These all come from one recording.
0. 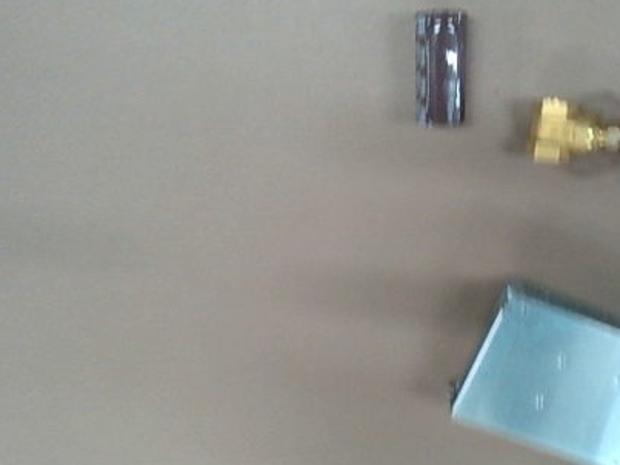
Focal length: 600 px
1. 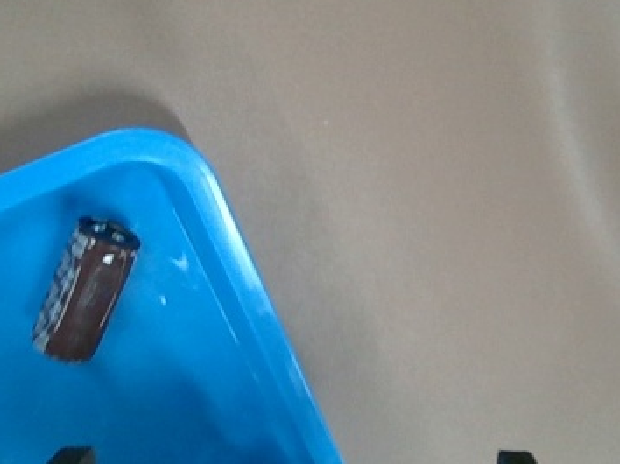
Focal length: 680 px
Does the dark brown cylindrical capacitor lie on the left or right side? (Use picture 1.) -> left
